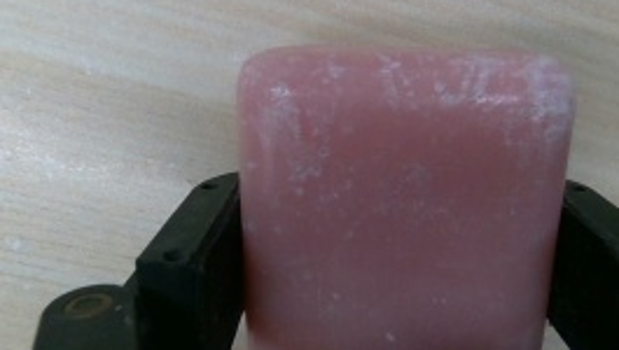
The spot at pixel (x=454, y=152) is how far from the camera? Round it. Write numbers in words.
seven centimetres
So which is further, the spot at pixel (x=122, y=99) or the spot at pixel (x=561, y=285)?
the spot at pixel (x=122, y=99)
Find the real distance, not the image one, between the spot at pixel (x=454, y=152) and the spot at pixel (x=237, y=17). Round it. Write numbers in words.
five centimetres
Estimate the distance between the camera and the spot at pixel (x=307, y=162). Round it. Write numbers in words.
seven centimetres
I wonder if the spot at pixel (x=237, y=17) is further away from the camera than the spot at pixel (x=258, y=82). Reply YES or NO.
YES
